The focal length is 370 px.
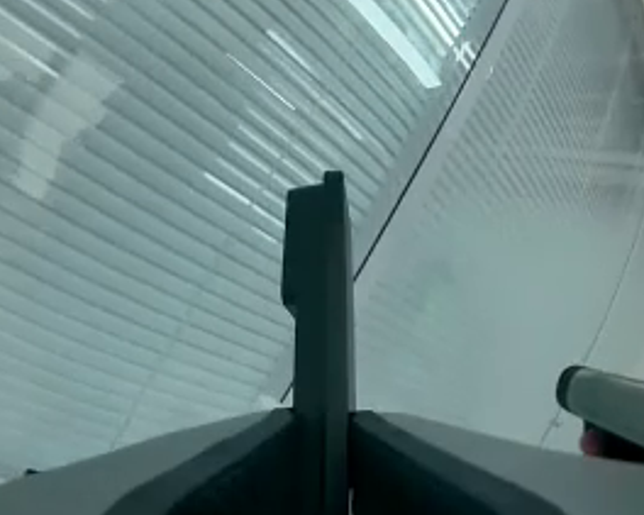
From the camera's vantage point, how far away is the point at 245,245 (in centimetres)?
40.8

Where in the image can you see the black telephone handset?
[315,272]

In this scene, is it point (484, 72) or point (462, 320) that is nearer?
point (484, 72)

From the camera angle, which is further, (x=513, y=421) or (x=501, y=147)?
(x=513, y=421)

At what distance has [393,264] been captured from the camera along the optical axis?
1.709 ft

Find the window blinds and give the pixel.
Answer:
[18,74]

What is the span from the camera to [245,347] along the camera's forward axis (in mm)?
443

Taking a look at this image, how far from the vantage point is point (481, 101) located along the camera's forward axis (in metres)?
0.541

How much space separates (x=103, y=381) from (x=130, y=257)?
146 millimetres

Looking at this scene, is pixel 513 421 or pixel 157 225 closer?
pixel 157 225

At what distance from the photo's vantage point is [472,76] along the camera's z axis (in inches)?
18.76

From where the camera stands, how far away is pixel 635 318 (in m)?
1.372

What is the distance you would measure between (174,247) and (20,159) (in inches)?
6.72

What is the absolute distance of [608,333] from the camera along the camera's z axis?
3.798 ft

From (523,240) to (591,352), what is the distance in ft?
2.459

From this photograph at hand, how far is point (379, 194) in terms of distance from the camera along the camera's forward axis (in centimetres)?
48.7

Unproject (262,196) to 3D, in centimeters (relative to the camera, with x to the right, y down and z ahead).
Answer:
(-6.7, -6.8, 40.3)

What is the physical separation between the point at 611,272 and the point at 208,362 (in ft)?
4.040

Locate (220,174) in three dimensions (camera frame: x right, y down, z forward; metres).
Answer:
(-0.106, -0.087, 0.371)
